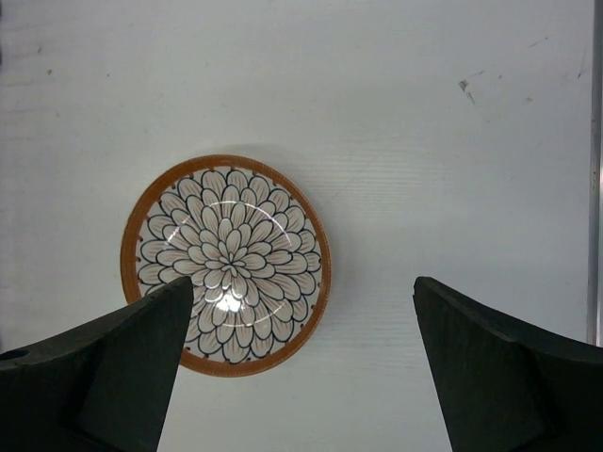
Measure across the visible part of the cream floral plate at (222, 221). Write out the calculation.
Actual size: about 19.7 cm
Edge pixels: (156, 181), (300, 345)
Size in the image = sqrt((300 - 156)^2 + (345 - 181)^2) = 218 px
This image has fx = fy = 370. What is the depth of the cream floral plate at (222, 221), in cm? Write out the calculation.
Depth = focal length * actual size / size in the image = 370 * 19.7 / 218 = 33.4 cm
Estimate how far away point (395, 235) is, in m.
0.34
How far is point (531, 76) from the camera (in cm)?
31.2
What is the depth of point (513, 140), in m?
0.32
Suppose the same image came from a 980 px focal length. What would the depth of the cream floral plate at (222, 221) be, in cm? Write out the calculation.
Depth = focal length * actual size / size in the image = 980 * 19.7 / 218 = 88.6 cm
